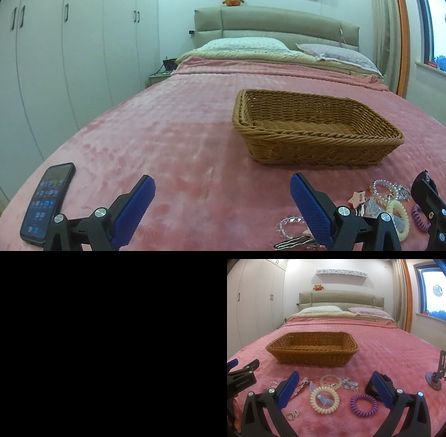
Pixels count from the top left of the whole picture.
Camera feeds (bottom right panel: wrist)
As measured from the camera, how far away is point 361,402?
0.14 metres

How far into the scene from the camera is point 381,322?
3.884 feet

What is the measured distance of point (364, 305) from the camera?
64.05 inches

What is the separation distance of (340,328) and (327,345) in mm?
427

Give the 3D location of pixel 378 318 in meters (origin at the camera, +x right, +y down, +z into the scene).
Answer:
(0.653, -0.461, 1.195)

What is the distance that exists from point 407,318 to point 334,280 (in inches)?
71.62

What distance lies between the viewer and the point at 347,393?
0.532 feet

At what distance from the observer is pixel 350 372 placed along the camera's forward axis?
0.746 feet

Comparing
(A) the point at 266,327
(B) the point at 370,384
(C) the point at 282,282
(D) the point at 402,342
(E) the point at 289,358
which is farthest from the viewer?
(C) the point at 282,282

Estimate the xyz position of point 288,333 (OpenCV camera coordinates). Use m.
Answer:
(-0.217, -0.065, 0.351)

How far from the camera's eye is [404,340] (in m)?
0.52

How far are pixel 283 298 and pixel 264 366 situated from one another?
2135 millimetres

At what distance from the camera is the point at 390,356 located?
0.30 meters

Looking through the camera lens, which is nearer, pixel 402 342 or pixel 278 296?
pixel 402 342

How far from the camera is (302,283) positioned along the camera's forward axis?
4.942 feet

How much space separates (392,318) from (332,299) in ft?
3.85

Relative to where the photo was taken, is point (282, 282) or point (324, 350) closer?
point (324, 350)

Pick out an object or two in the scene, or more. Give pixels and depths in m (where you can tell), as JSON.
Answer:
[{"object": "silver hair clip", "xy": [301, 385], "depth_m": 0.167}, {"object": "purple coil tie", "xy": [364, 405]}, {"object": "cream coil hair tie", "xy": [325, 399]}, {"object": "small gold ring charm", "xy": [290, 417]}, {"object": "headboard", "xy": [341, 298], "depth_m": 1.554}, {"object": "wicker basket", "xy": [312, 354], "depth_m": 0.206}]
